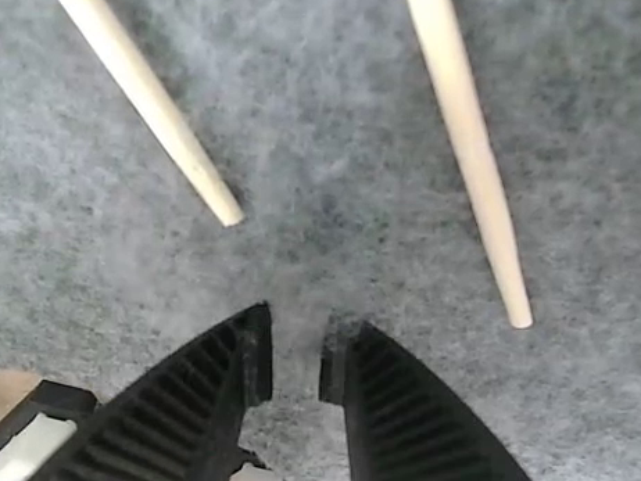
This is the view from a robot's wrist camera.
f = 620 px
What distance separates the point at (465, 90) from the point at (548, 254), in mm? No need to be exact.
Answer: 38
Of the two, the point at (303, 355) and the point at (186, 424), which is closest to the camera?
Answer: point at (186, 424)
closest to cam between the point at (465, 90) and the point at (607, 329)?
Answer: point at (465, 90)
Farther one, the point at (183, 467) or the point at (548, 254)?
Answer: point at (548, 254)
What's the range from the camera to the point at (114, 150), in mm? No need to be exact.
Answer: 113
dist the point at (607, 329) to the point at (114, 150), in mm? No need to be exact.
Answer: 99
